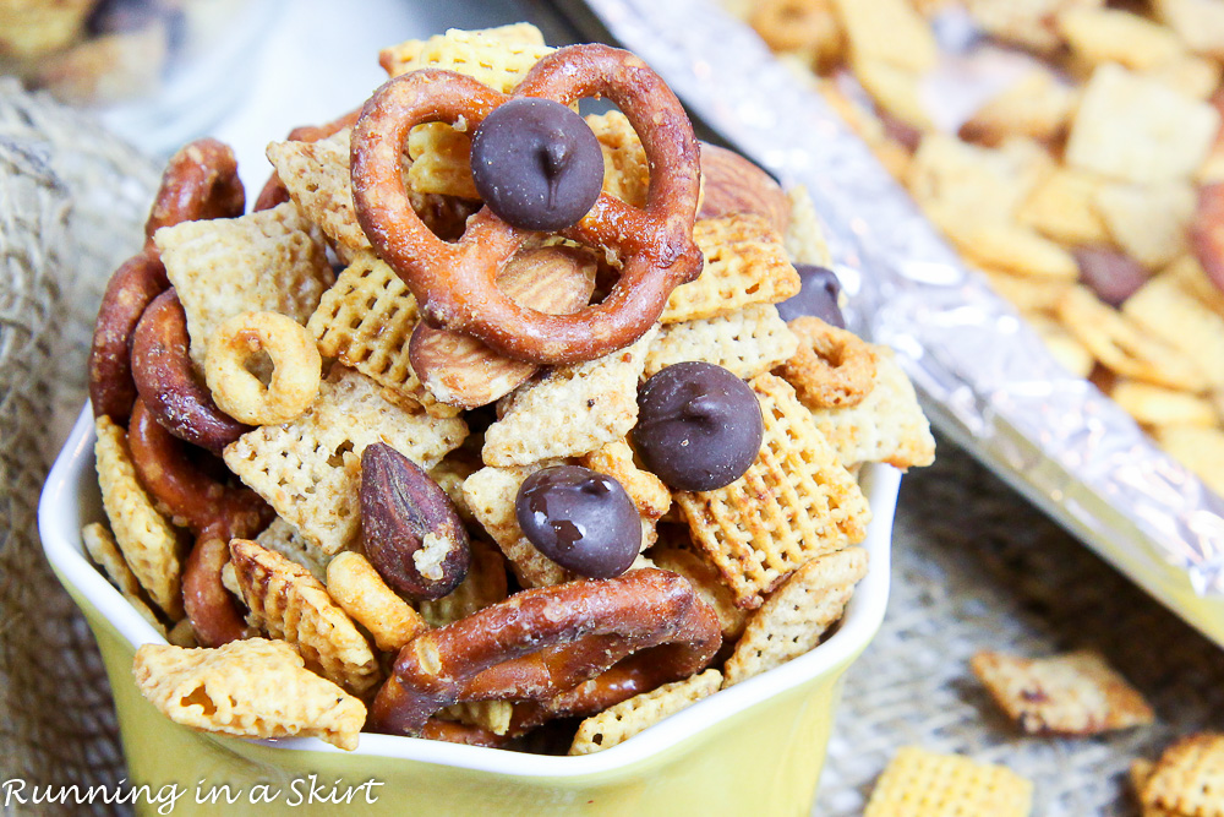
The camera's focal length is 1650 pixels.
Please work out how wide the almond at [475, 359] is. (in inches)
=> 0.5 in
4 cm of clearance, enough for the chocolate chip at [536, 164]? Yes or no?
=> Yes
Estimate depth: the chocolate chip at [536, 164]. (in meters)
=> 0.201 m
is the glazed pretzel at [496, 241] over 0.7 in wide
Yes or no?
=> Yes
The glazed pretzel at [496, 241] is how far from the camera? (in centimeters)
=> 20.9 cm
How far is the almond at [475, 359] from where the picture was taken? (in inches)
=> 8.3 in
